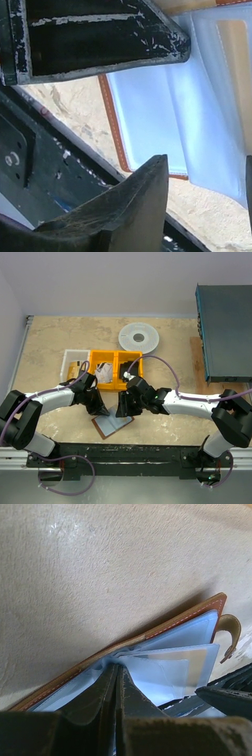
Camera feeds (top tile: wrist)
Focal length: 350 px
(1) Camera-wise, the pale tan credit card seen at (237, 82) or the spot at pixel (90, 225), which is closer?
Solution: The spot at pixel (90, 225)
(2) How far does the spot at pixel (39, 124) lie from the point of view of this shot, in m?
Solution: Around 0.329 meters
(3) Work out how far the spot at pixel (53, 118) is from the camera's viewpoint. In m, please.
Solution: Around 0.315 meters
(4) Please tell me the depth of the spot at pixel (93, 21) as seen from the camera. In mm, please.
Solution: Around 152 millimeters
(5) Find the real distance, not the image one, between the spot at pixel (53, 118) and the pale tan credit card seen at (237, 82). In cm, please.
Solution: Around 19.5 centimeters
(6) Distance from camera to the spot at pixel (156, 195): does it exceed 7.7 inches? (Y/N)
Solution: N
